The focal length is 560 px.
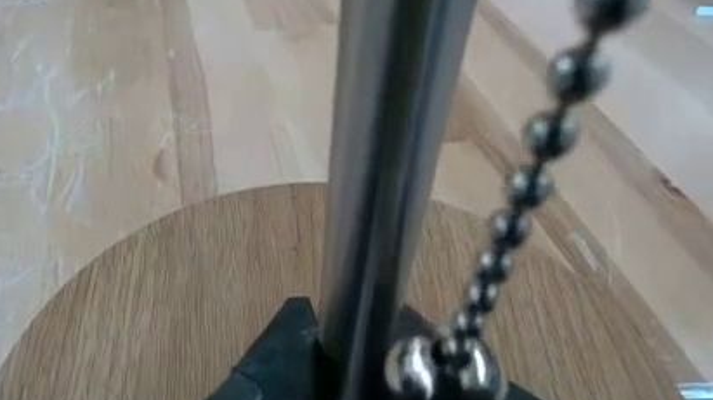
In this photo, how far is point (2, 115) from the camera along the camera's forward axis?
0.733ft

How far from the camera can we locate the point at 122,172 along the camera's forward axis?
201mm

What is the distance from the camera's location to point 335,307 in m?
0.08

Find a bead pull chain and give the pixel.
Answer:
[531,184]

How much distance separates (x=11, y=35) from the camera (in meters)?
0.28

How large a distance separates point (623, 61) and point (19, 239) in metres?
0.28

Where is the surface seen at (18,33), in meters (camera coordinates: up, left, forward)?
(0.087, 0.176, 0.275)

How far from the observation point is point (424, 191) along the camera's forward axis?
0.229 feet

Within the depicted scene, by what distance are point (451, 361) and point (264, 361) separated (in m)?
0.03

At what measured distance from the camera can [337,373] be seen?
8.6 cm

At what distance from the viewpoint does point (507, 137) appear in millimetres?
234

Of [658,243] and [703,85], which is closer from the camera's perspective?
[658,243]

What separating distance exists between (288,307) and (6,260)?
12.4 centimetres

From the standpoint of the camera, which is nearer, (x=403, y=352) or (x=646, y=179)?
(x=403, y=352)

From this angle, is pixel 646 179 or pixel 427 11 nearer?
pixel 427 11

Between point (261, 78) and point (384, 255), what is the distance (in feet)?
0.65

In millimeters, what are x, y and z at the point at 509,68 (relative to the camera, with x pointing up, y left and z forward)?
(62, -71, 276)

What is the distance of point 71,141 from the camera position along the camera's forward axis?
0.699 feet
